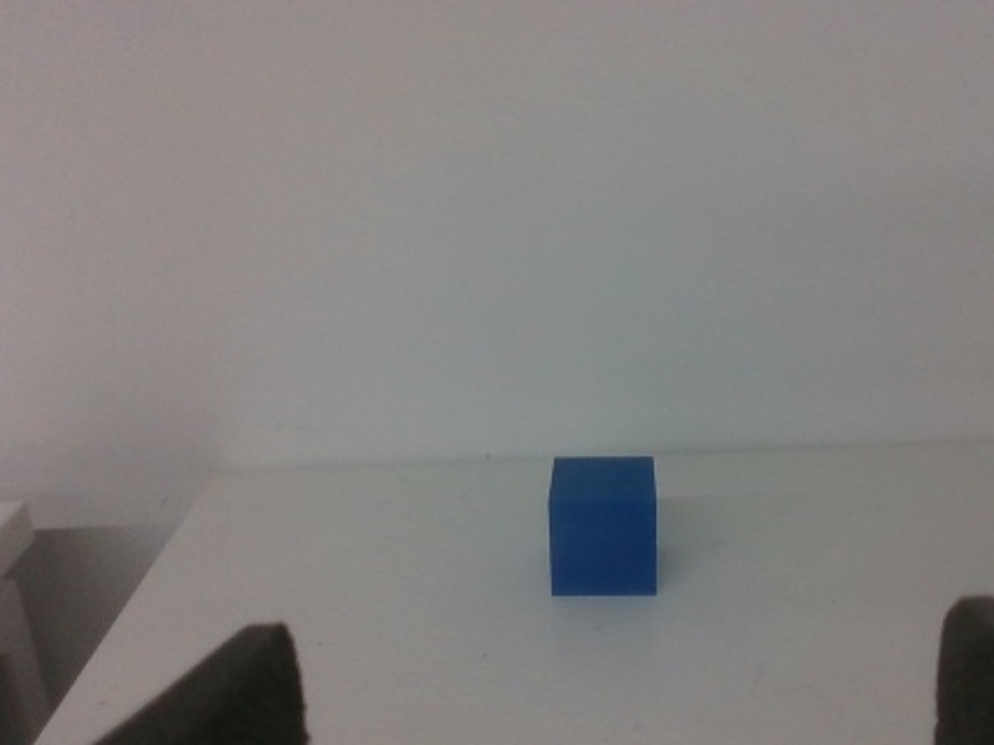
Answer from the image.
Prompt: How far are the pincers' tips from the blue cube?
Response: Approx. 36.2 centimetres

